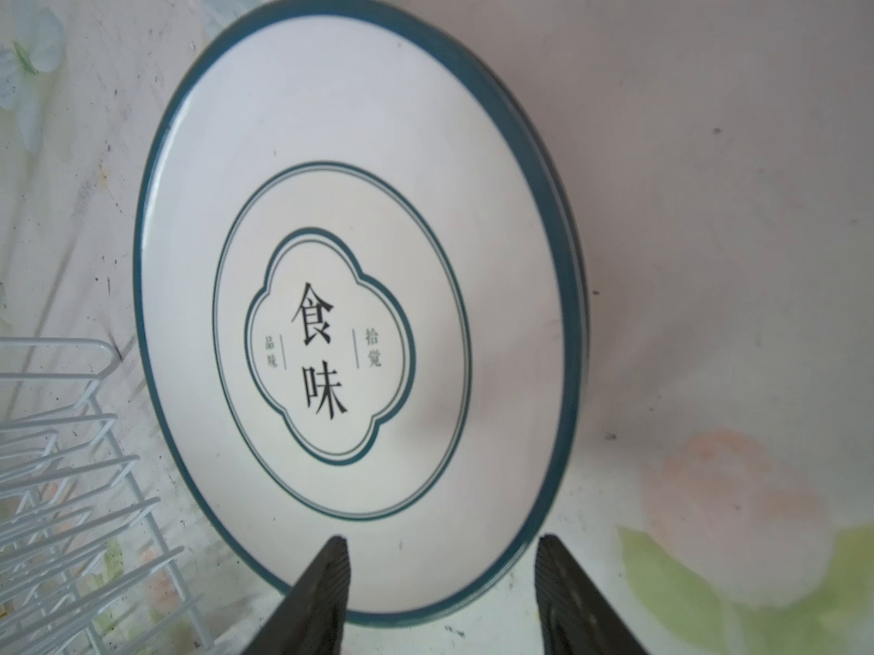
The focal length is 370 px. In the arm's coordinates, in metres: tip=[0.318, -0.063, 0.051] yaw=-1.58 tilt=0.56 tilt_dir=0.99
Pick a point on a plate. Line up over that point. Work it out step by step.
Plate: pixel (362, 290)
Spot straight below the gripper: (460, 524)
Offset right in the image ≈ -0.039 m
Offset up in the image ≈ 0.063 m
Image right, in the arm's axes = (cos(yaw), sin(yaw)) = (cos(-1.58), sin(-1.58)) = (-0.009, -1.000)
Image up, in the arm's axes = (-sin(yaw), cos(yaw)) = (1.000, -0.009)
Move = offset right × image right + offset up × image up = -0.039 × (-0.009, -1.000) + 0.063 × (1.000, -0.009) = (0.063, 0.038) m
Target = tip + move = (0.318, -0.063) + (0.063, 0.038) = (0.381, -0.025) m
Distance to move = √(0.063² + 0.038²) = 0.074 m
Lined up to begin with (within 0.02 m)? 0.074 ≥ 0.02, so no
